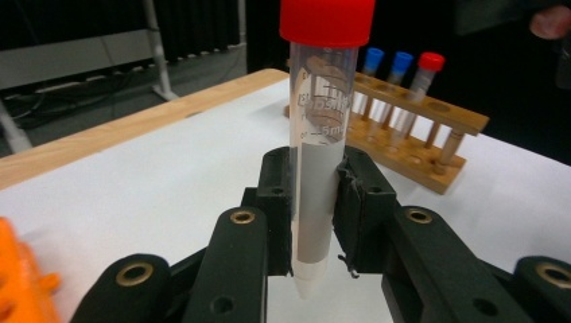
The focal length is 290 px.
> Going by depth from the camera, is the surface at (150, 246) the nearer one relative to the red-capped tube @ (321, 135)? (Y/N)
N
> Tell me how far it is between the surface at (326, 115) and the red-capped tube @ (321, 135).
Best guess: 0.6 cm.
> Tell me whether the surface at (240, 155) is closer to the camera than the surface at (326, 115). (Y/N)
N
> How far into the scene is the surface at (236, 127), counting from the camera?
About 40.8 cm.
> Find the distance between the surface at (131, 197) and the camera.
The depth is 29.2 cm.
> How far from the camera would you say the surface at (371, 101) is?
Looks like 39.3 cm.
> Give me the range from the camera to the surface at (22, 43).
The camera is 138.0 cm from the surface at (22, 43).
